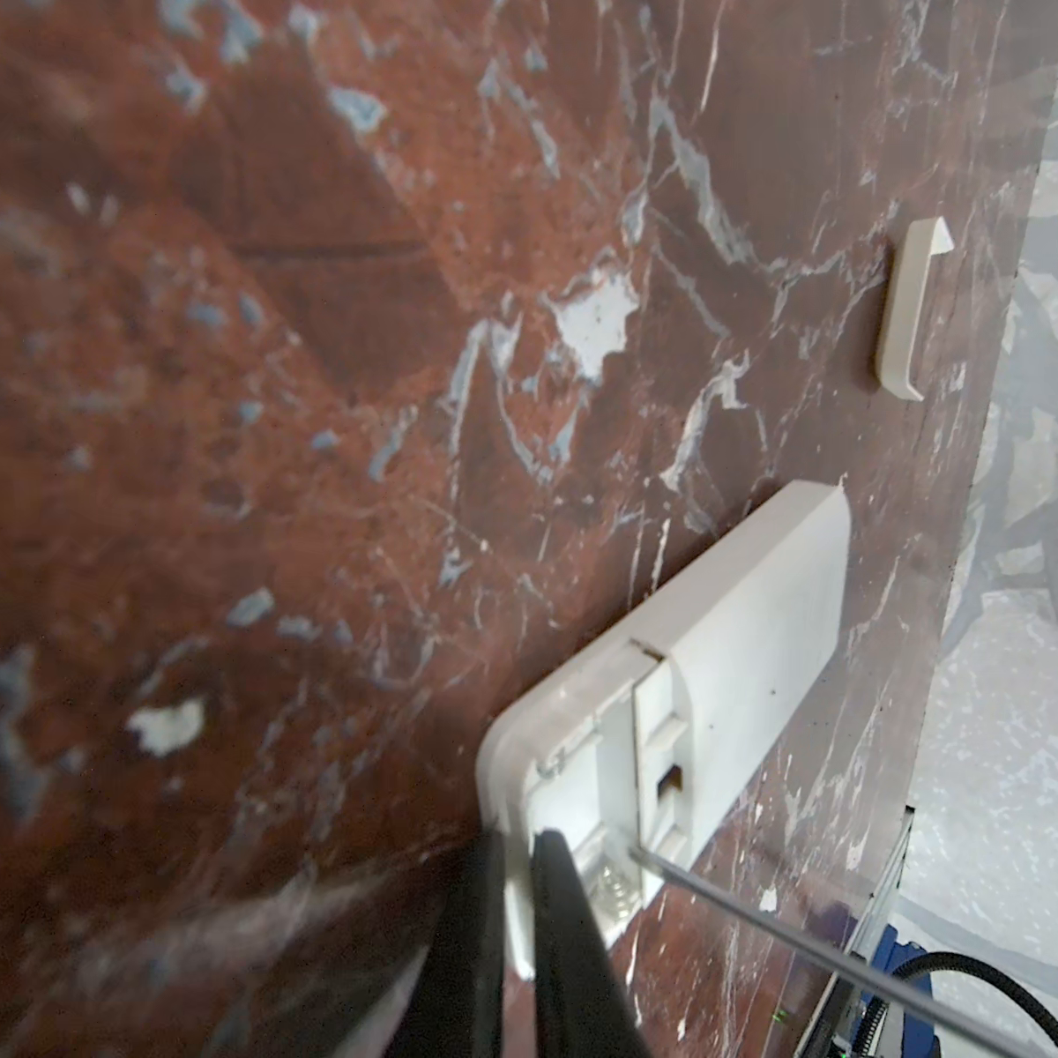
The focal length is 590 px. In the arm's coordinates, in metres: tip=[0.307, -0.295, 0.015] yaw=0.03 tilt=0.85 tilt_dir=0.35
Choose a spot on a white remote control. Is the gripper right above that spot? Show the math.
White remote control: pixel (739, 641)
Where the gripper would land: (513, 870)
Error right in the image ≈ 0.060 m
Error up in the image ≈ 0.020 m
Image right, in the arm's axes = (cos(yaw), sin(yaw)) = (cos(0.03), sin(0.03)) = (1.000, 0.030)
Image up, in the arm's axes = (-sin(yaw), cos(yaw)) = (-0.030, 1.000)
Move = error right · image right + error up · image up = 0.060 · (1.000, 0.030) + 0.020 · (-0.030, 1.000) = (0.059, 0.022) m
Goal = tip + move = (0.307, -0.295) + (0.059, 0.022) = (0.366, -0.273) m
Length of the move = √(0.059² + 0.022²) = 0.063 m
Lined up (within 0.02 m)? 0.063 ≥ 0.02, so no
